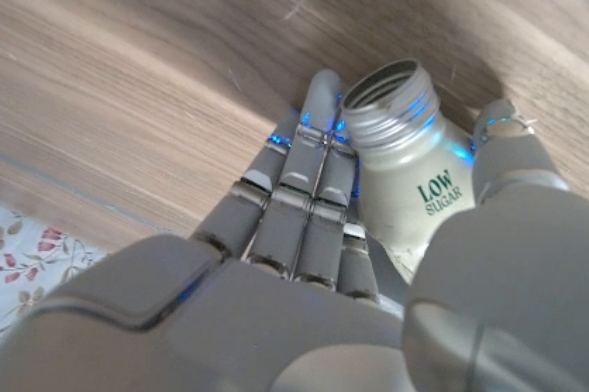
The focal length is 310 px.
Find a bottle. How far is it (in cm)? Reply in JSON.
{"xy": [414, 148], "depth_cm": 10.7}
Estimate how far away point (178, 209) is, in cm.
26.1
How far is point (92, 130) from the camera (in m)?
0.21
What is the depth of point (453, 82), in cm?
11.6
